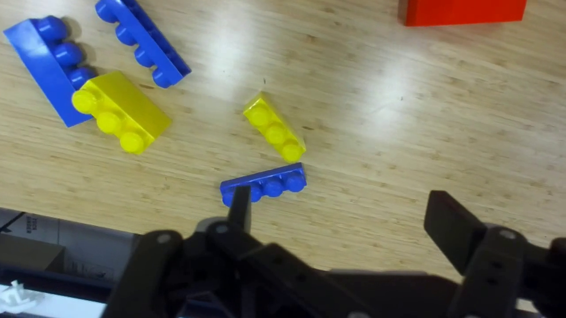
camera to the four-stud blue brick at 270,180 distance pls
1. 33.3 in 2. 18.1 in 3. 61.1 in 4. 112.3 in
2.
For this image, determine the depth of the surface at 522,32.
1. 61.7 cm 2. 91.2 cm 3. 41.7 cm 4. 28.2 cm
3.
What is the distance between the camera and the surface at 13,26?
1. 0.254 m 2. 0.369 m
2.
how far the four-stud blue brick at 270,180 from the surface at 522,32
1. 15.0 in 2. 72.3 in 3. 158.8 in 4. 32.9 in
1.
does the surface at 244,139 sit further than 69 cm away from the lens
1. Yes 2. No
2.
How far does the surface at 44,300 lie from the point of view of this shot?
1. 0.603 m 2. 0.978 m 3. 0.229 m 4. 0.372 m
1.
